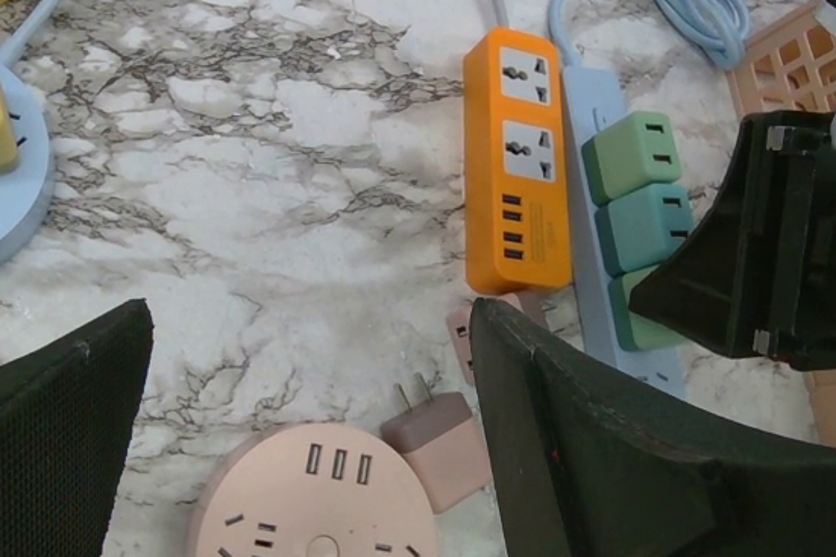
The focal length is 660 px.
Using clock directions with 12 straight ahead, is the teal cube plug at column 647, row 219 nearer 3 o'clock or 9 o'clock for someone behind the camera facing the same way?
3 o'clock
Would the teal cube plug be in the half of this photo touching the neighbouring image if the neighbour went on the right?
yes
Which side, left or right, should the arm veer to avoid clipping the blue power strip at column 594, row 94?
left
